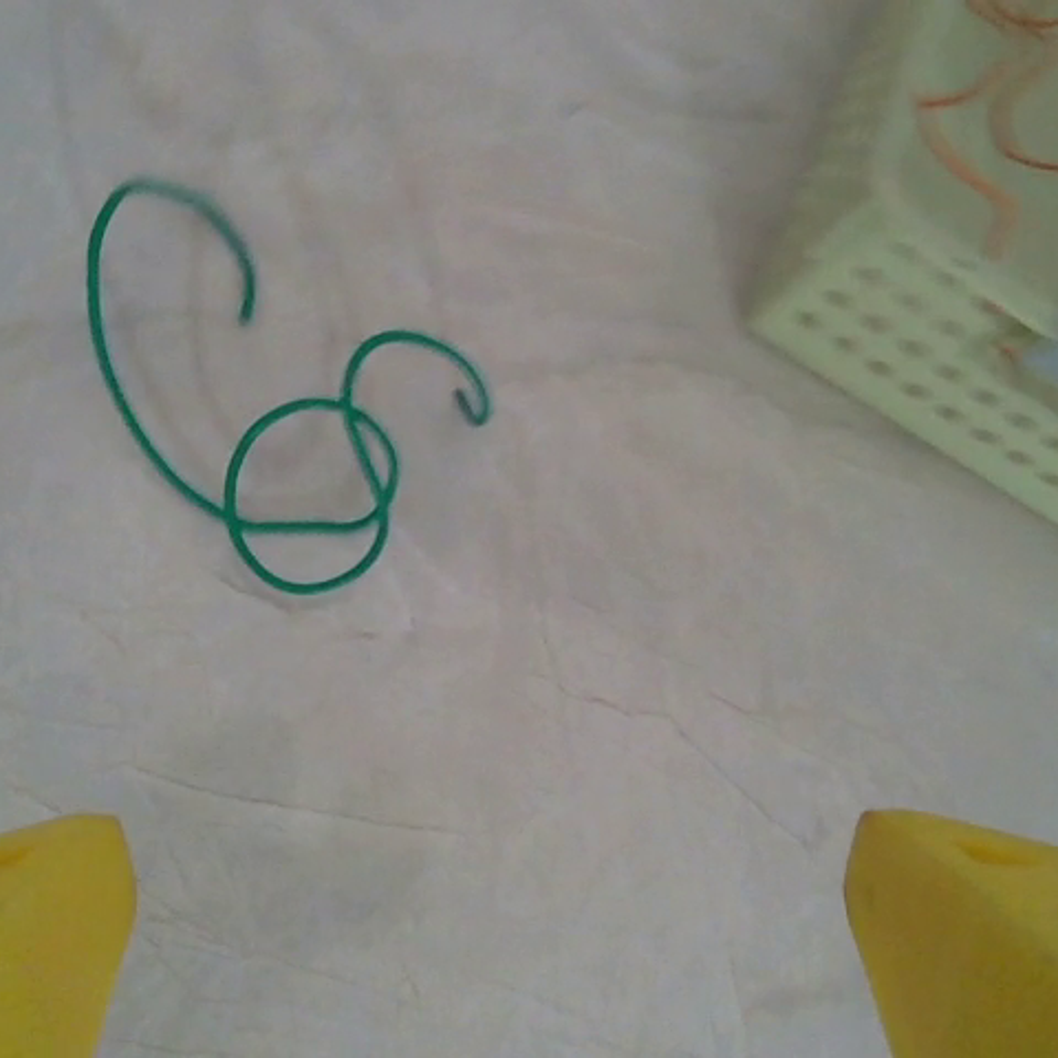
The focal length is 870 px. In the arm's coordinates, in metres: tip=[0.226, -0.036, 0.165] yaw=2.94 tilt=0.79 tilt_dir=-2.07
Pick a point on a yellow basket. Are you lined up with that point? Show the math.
Yellow basket: at (882, 292)
Going straight down, the gripper lands at: (326, 822)
Offset right in the picture ≈ 0.147 m
Offset up in the picture ≈ 0.148 m
Picture right, in the arm's axes = (cos(yaw), sin(yaw)) = (cos(2.94), sin(2.94)) = (-0.980, 0.200)
Picture up, in the arm's axes = (-sin(yaw), cos(yaw)) = (-0.200, -0.980)
Move = offset right × picture right + offset up × picture up = 0.147 × (-0.980, 0.200) + 0.148 × (-0.200, -0.980) = (-0.174, -0.116) m
Goal = tip + move = (0.226, -0.036) + (-0.174, -0.116) = (0.052, -0.152) m
Distance to move = √((-0.174)² + (-0.116)²) = 0.209 m
Lined up (within 0.02 m)? 0.209 ≥ 0.02, so no
